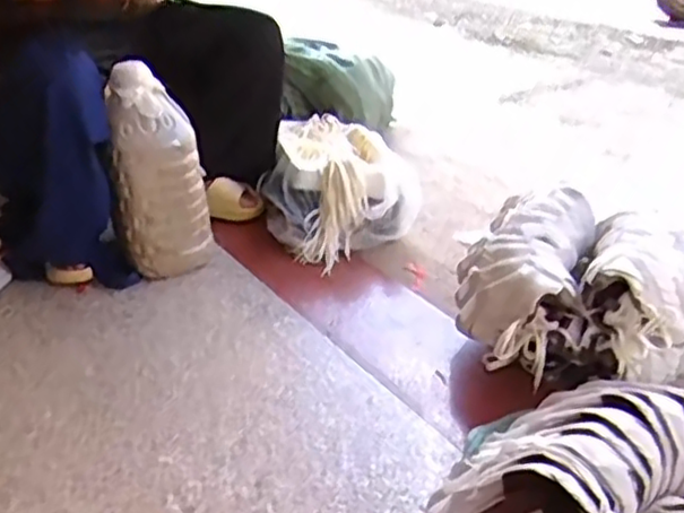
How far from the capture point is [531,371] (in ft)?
4.244

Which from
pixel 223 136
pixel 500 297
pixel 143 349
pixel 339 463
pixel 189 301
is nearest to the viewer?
pixel 339 463

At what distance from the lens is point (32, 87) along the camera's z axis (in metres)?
1.334

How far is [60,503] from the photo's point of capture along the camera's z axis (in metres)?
1.055

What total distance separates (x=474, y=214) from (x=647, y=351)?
3.129ft

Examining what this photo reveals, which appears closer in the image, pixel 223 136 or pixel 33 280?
pixel 33 280

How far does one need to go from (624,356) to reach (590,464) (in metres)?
0.357

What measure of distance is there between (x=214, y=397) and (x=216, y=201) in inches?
25.74

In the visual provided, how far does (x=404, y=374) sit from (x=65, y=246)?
28.39 inches

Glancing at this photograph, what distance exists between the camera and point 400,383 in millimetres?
1354

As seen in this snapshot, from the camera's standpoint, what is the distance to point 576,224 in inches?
54.33

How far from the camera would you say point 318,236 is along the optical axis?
162.7 centimetres

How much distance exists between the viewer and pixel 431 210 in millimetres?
2026

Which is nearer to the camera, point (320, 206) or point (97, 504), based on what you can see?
point (97, 504)

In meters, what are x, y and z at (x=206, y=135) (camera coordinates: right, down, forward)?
(-0.321, -0.288, 1.784)

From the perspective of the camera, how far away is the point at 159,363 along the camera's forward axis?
4.324 ft

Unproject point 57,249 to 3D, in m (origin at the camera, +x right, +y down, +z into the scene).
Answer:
(-0.569, -0.015, 1.515)

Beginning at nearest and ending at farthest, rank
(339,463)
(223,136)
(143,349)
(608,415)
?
1. (608,415)
2. (339,463)
3. (143,349)
4. (223,136)

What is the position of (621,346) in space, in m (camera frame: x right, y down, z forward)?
(0.459, 0.148, 1.211)

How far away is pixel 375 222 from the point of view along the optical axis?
1659mm

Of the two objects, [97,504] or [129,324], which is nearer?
[97,504]

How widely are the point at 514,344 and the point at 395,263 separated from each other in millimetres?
511

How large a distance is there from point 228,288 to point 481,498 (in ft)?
2.618
